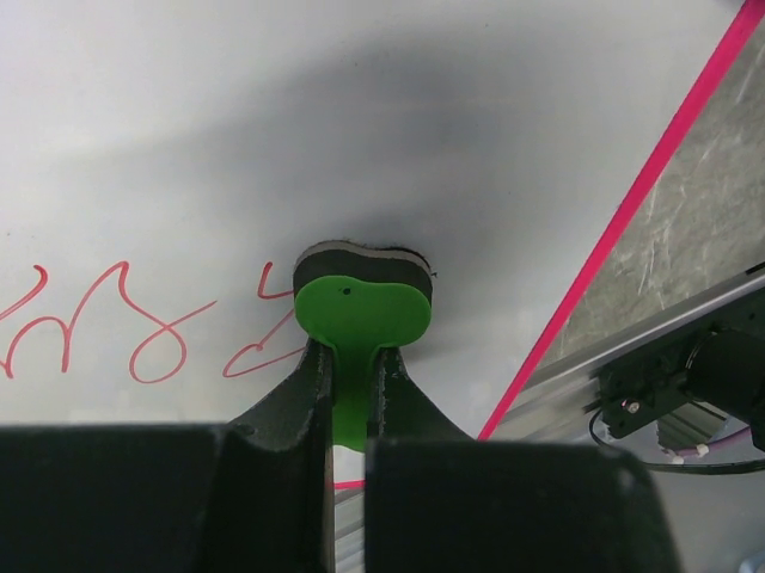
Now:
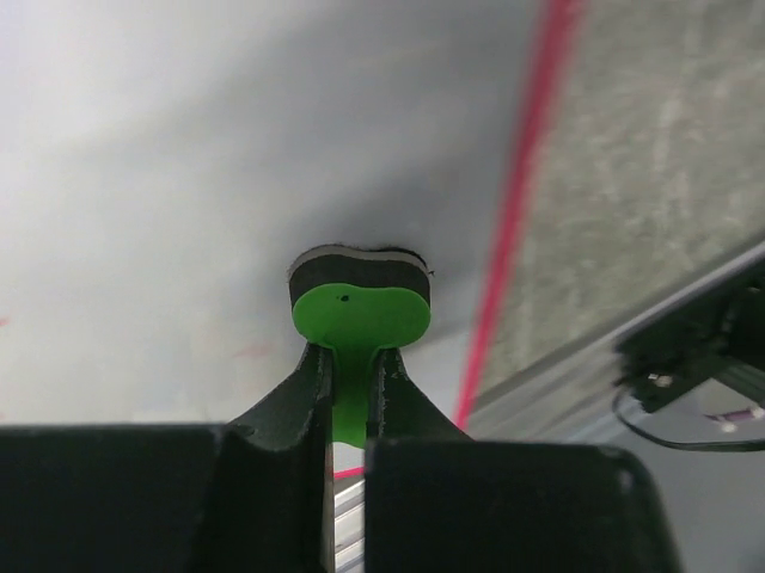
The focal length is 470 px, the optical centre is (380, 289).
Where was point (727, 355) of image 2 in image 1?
[687, 391]
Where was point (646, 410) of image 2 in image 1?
[613, 435]
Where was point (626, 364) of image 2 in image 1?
[601, 389]
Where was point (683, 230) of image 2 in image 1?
[662, 272]
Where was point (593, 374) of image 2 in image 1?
[572, 396]
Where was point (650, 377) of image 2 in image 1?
[623, 403]
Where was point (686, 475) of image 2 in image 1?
hidden
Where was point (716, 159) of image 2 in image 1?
[695, 213]
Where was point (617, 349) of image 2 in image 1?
[596, 373]
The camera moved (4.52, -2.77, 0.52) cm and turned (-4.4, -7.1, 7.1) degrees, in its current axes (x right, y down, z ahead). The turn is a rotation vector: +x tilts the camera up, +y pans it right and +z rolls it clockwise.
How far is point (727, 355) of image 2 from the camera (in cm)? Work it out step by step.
Same point in image 1: (687, 391)
Lens distortion: small
With the camera's turn undone = (687, 391) rotated by (4.4, 7.1, -7.1) degrees = (783, 316)
Shift in x = 783 − 727 = 56 px
Pixels from centre = 783 − 380 = 403 px
Depth = (focal length × move right − pixels from centre × move ahead) / shift = (470 × 4.52 − 403 × 0.52) / 56 = (2124.4 − 209.56) / 56 = 1914.84 / 56 = 34.2 cm
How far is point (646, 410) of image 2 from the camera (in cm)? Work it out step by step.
Same point in image 1: (613, 435)
Lens distortion: small
With the camera's turn undone = (613, 435) rotated by (4.4, 7.1, -7.1) degrees = (701, 371)
Shift in x = 701 − 646 = 55 px
Pixels from centre = 701 − 380 = 321 px
Depth = (focal length × move right − pixels from centre × move ahead) / shift = (470 × 4.52 − 321 × 0.52) / 55 = (2124.4 − 166.92) / 55 = 1957.48 / 55 = 35.6 cm
